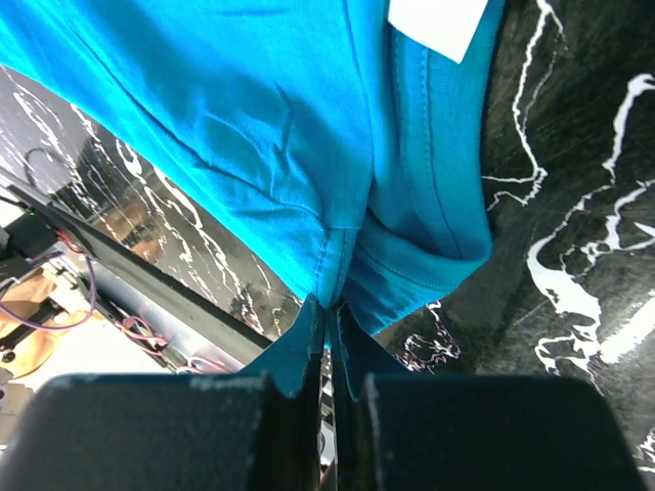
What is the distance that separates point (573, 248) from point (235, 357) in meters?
0.48

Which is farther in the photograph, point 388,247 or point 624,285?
point 388,247

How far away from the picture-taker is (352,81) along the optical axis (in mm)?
114

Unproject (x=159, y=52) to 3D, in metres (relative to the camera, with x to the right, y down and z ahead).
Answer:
(-0.067, -0.077, 0.155)

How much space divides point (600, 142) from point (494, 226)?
0.04m

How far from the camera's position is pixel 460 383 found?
1.33 inches

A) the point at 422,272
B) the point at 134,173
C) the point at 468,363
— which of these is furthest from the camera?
the point at 134,173

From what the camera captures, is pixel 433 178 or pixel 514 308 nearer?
pixel 433 178

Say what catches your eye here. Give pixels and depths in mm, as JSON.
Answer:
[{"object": "teal shirt", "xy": [235, 133], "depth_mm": 154}, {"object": "white label", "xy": [435, 26], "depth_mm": 89}]

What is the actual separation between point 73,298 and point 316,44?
5.579 feet

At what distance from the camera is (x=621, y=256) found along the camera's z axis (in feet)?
0.34

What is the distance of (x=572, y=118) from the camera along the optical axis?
8.8 cm

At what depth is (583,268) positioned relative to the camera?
0.11 m

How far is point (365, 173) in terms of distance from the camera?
0.13 m

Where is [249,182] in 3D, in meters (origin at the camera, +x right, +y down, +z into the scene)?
(-0.033, -0.027, 0.160)

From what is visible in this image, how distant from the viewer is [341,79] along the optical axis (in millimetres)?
116

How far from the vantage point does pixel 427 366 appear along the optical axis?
22.1 cm

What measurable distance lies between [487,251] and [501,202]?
20mm
